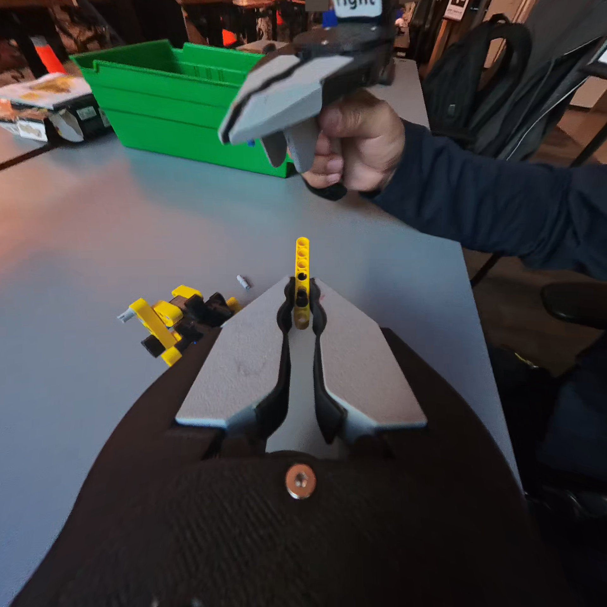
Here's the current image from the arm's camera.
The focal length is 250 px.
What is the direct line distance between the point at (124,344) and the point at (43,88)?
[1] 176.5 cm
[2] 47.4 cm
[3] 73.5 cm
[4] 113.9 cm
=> 2
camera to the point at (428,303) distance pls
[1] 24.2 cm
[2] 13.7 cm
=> 1
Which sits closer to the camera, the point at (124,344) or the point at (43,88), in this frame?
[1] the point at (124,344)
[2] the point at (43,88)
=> 1
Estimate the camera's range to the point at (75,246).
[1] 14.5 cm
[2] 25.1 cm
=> 2
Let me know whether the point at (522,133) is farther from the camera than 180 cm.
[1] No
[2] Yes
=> 1
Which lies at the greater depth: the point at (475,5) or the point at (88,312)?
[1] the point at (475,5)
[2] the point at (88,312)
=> 1
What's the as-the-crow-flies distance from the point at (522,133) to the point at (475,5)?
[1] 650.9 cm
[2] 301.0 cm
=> 1
